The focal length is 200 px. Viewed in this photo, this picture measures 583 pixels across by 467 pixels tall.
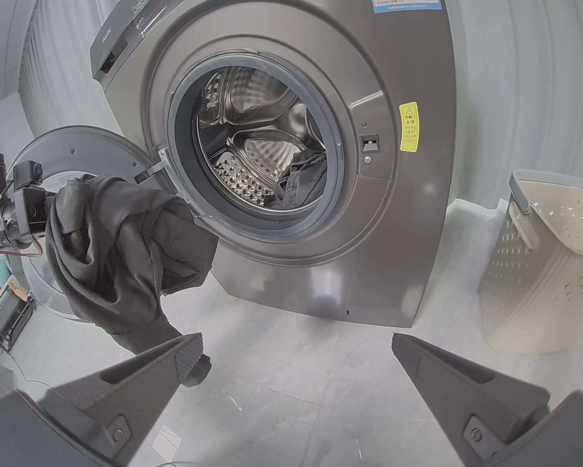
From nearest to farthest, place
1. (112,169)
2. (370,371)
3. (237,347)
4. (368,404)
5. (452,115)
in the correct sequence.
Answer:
(452,115) → (112,169) → (368,404) → (370,371) → (237,347)

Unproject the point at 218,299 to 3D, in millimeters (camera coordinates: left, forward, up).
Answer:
(276, 722, -247)

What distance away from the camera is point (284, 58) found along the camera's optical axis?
0.617ft

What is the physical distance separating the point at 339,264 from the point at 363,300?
125 mm

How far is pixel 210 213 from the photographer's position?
426 millimetres

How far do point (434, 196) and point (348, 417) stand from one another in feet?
1.53

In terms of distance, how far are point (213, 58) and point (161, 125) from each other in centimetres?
17.9

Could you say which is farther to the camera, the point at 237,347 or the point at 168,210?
the point at 237,347

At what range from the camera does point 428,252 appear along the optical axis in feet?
0.92

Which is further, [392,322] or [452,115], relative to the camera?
[392,322]

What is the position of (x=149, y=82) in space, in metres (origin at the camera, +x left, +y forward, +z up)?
(0.241, 0.250, 0.257)

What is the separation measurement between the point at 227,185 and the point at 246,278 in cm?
25.1

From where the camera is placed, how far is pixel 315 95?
0.20 m

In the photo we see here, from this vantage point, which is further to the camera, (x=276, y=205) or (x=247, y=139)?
(x=247, y=139)

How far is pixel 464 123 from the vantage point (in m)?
0.52

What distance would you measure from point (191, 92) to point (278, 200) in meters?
0.31

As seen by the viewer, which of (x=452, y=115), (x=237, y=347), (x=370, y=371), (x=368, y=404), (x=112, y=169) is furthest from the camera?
(x=237, y=347)

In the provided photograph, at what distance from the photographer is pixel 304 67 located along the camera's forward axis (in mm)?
189

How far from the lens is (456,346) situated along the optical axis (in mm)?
370

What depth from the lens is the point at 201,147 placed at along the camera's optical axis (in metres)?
0.40

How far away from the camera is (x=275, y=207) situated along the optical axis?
19.41 inches

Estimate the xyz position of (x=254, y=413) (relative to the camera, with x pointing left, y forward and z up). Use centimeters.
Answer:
(9.1, 38.9, -43.8)

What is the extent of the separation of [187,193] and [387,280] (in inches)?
17.34
